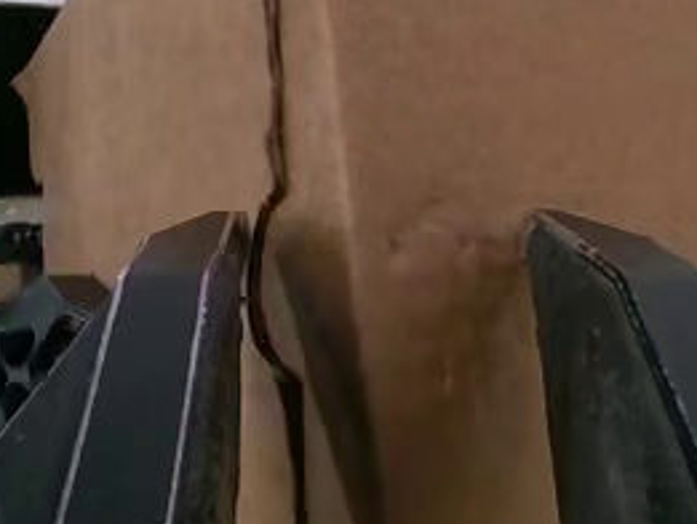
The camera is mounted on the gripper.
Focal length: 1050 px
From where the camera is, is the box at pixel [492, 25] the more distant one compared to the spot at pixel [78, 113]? No
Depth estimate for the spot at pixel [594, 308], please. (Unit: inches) 3.1in
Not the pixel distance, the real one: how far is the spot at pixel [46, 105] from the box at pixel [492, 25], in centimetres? 10.9cm
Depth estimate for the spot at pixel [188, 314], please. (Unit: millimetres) 75mm
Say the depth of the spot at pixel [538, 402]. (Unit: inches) 4.0in
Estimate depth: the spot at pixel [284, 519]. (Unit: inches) 4.0in
